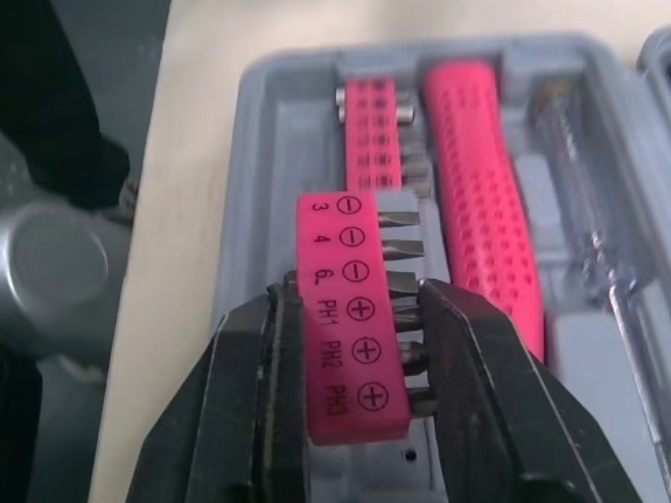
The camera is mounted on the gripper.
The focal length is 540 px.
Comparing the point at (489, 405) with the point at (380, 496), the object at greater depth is the point at (380, 496).
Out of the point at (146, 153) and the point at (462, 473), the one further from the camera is the point at (146, 153).
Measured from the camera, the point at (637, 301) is 13.3 cm away.
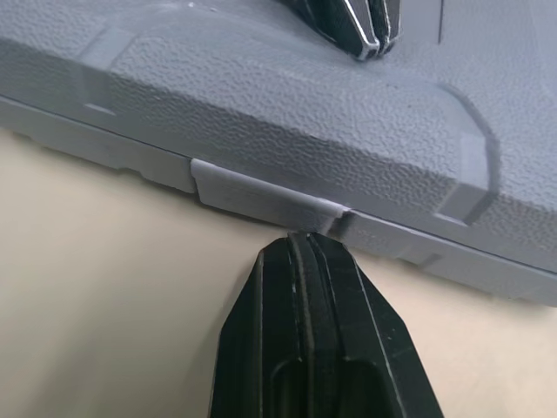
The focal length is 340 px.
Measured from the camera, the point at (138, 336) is 8.5 cm away.
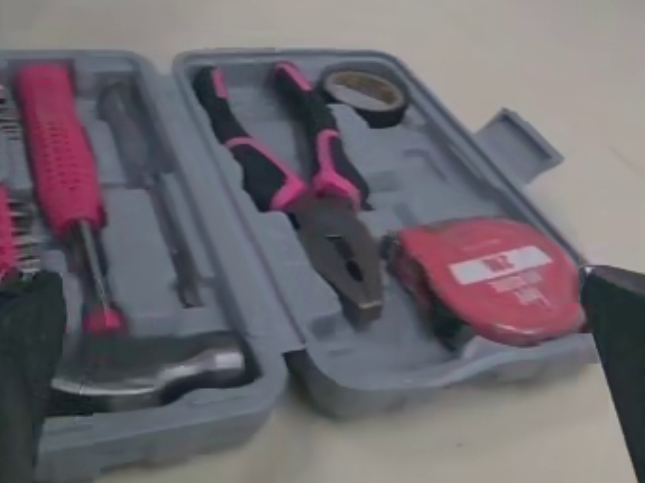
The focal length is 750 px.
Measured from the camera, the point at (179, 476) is 19.9 cm away.
